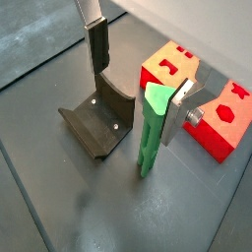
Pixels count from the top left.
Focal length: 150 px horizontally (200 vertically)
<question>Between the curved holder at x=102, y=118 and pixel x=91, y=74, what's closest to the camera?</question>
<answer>curved holder at x=102, y=118</answer>
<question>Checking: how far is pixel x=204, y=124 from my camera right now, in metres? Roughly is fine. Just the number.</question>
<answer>0.30</answer>
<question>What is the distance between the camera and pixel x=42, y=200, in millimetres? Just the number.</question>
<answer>273</answer>
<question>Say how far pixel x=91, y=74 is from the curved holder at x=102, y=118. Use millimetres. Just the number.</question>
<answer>125</answer>
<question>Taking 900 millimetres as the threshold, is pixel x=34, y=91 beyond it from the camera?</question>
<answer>nope</answer>
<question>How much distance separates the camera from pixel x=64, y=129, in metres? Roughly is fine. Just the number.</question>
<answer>0.34</answer>
